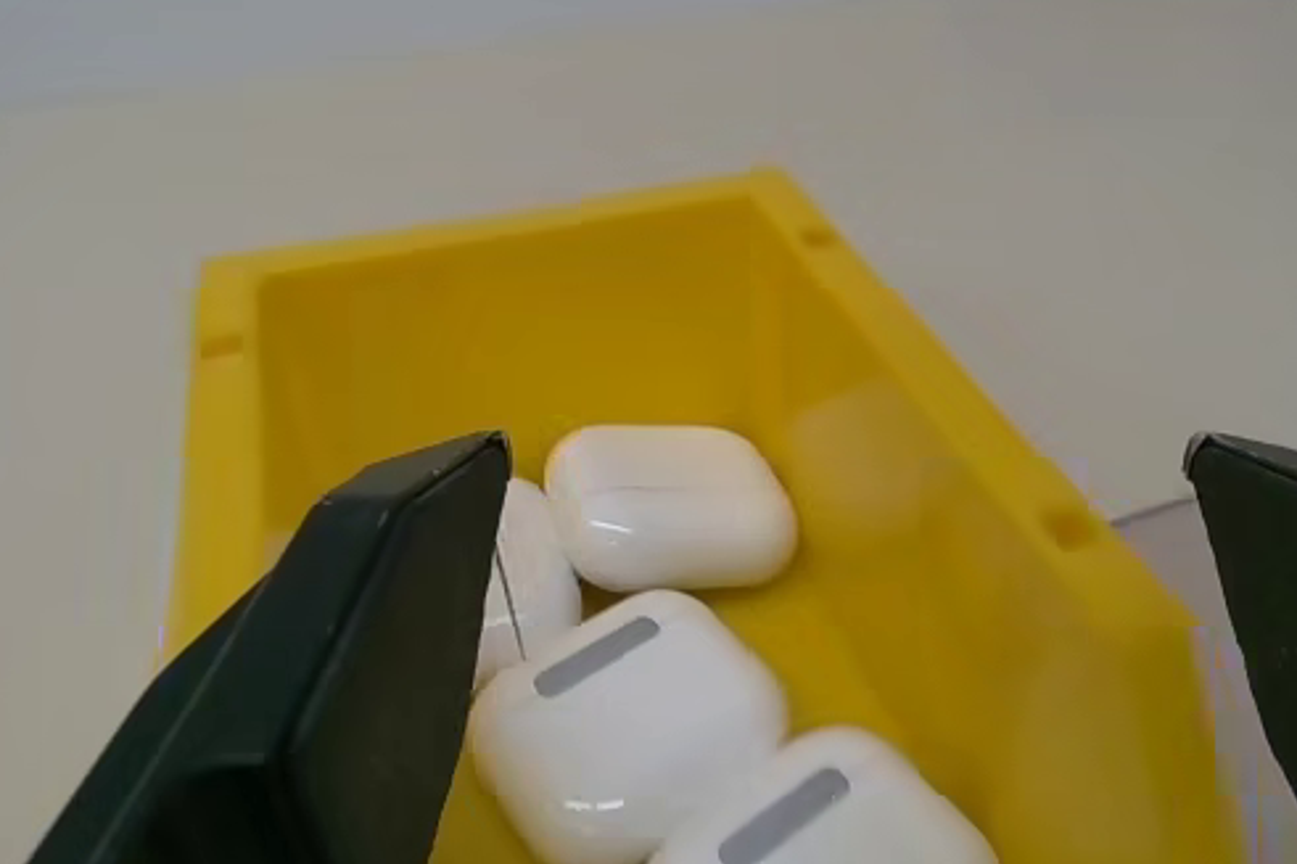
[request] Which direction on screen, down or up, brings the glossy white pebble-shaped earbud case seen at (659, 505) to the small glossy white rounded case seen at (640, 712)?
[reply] Down.
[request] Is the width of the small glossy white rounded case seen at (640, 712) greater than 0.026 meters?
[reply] Yes.
